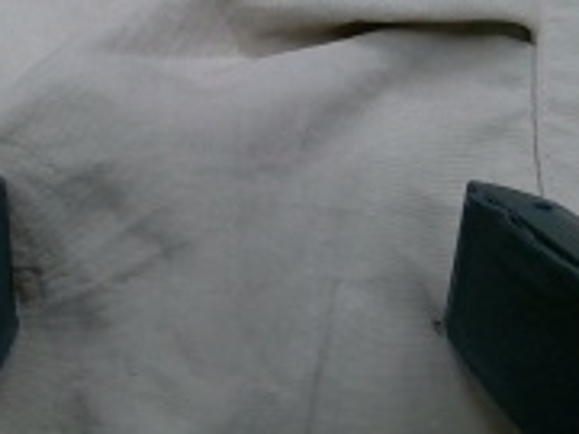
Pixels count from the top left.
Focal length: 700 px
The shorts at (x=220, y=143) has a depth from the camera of 0.10 metres.
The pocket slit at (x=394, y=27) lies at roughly 0.12 metres from the camera.
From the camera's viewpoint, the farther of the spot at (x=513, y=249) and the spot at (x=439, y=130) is the spot at (x=439, y=130).
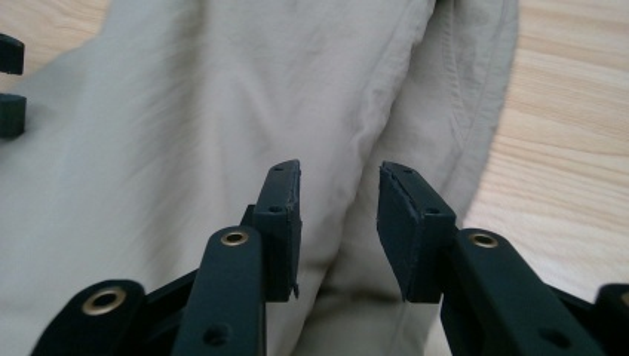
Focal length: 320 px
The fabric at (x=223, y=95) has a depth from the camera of 0.19 metres.
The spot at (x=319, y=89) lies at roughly 0.19 metres from the camera.
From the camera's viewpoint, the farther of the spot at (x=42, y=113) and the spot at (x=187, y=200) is the spot at (x=42, y=113).
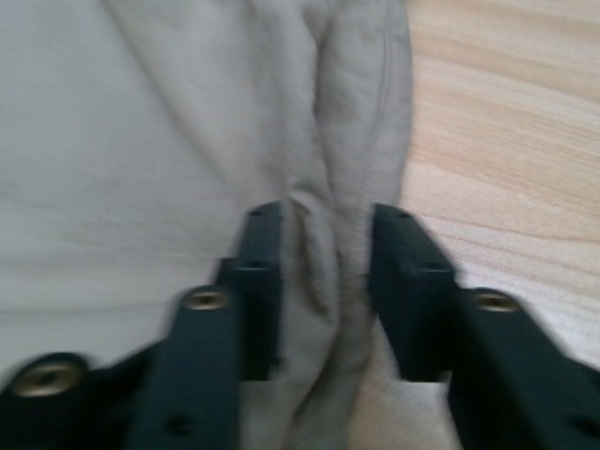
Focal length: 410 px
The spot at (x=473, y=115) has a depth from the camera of 0.15 metres.
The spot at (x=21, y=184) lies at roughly 0.12 metres from the camera.
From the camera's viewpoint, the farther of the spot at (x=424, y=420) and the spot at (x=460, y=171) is the spot at (x=460, y=171).
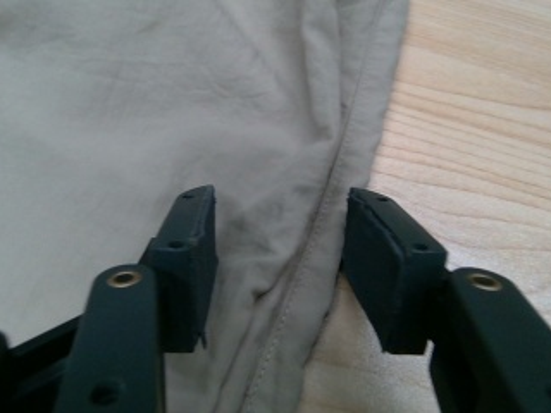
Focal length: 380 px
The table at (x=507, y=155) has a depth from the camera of 0.13 metres.
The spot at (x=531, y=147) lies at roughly 0.13 metres from the camera.
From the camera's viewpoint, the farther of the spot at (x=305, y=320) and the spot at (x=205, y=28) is the spot at (x=205, y=28).
